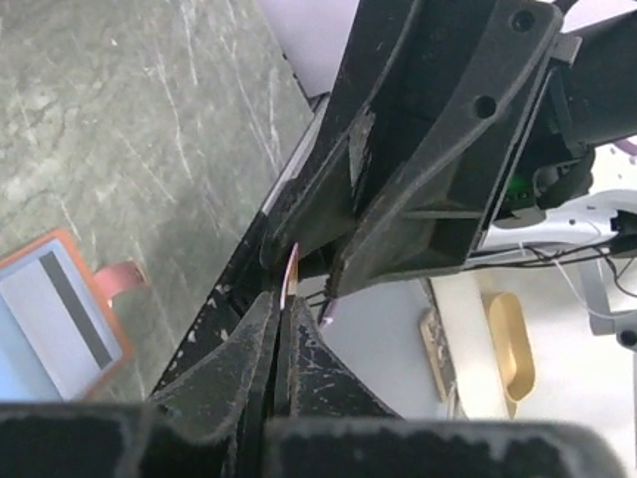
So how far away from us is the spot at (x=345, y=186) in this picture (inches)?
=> 8 inches
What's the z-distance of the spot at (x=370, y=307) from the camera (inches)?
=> 31 inches
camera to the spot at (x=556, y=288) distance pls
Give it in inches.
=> 41 inches
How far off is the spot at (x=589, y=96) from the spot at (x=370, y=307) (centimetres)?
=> 56 centimetres
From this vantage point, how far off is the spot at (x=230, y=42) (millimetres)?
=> 622 millimetres
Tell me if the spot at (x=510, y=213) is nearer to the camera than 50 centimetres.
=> yes
